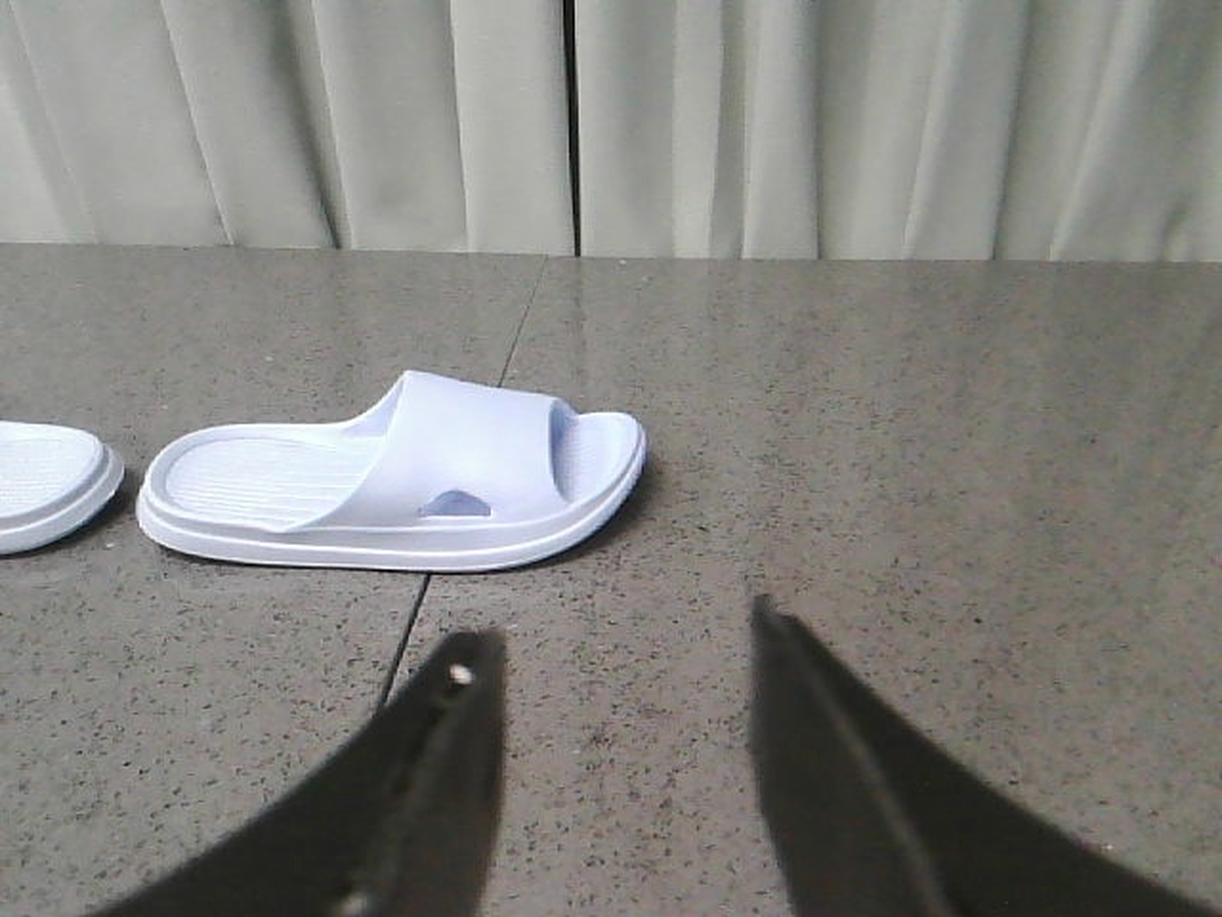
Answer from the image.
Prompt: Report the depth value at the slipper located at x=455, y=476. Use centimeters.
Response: 42

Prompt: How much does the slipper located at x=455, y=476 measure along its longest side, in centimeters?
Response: 23

